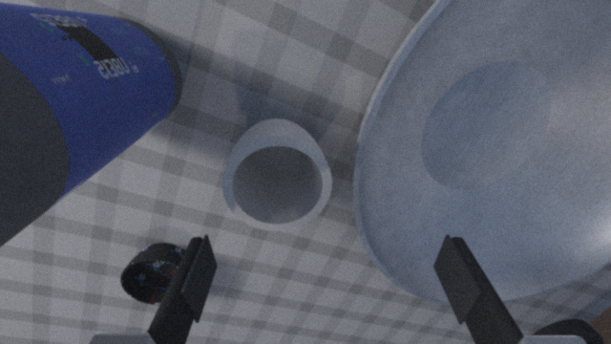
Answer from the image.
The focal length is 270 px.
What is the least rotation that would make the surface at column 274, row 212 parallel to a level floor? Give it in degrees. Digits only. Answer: 89
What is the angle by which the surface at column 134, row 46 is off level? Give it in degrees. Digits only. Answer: 90
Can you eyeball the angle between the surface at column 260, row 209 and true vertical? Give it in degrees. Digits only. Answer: 1
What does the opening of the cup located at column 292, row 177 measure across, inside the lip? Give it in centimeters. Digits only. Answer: 4.4
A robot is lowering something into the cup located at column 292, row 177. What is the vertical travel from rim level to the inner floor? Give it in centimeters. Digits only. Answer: 4.9
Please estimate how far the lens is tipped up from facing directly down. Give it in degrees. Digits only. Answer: 28
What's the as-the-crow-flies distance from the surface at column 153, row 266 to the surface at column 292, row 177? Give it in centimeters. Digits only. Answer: 13.9
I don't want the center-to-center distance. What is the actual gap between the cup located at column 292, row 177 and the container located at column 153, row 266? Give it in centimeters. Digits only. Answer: 8.6
